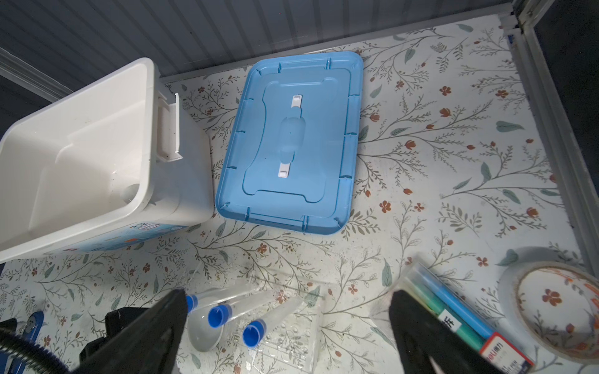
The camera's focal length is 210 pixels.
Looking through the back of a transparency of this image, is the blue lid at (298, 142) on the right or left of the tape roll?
Right
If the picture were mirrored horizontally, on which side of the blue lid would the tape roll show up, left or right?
Left
